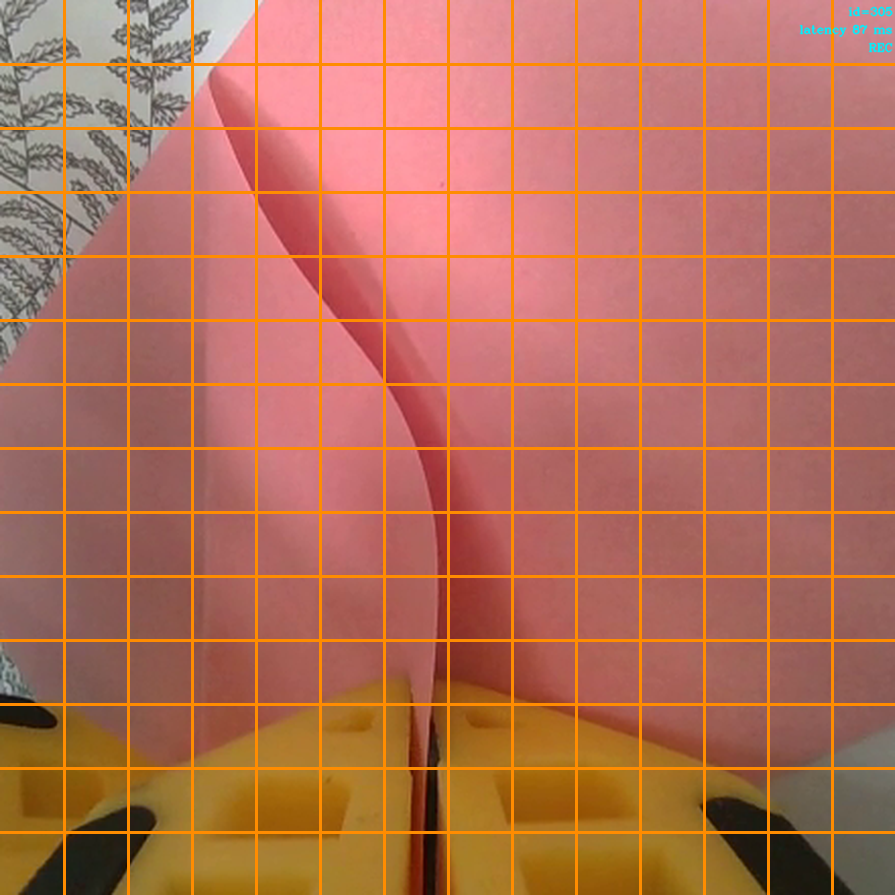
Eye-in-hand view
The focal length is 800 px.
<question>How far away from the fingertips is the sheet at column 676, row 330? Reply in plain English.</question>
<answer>The sheet at column 676, row 330 is 5.3 centimeters away.</answer>
